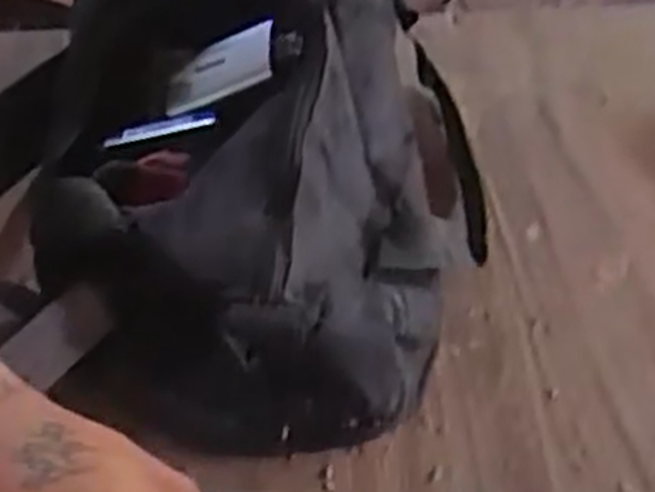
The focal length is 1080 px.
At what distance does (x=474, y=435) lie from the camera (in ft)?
1.997

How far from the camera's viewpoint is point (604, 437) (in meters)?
0.611

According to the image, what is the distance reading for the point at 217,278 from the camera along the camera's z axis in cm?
52.1

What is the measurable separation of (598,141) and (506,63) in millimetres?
83

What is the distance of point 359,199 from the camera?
2.002 feet

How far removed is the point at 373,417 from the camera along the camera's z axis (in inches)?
22.69

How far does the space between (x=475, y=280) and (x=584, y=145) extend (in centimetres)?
14.1

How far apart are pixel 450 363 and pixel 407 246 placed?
74mm

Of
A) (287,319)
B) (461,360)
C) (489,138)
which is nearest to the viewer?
(287,319)

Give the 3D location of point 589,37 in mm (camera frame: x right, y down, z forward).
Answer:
(186, -148, 773)

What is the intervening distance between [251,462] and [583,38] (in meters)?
0.396

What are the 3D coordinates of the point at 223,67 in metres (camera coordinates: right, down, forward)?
(-0.064, -0.110, 0.655)

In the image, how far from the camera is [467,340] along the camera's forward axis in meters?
0.634

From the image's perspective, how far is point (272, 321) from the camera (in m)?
0.509

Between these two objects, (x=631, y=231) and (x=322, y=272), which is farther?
(x=631, y=231)

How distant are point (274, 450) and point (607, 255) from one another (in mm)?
245

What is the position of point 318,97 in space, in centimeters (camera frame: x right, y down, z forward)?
(-0.5, -8.2, 59.0)

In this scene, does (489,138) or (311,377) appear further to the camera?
(489,138)

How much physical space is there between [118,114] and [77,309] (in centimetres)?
12.1

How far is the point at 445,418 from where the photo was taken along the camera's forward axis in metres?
0.611

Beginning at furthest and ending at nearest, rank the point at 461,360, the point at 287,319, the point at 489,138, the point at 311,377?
1. the point at 489,138
2. the point at 461,360
3. the point at 311,377
4. the point at 287,319

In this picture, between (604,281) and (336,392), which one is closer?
(336,392)

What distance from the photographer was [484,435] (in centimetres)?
60.8
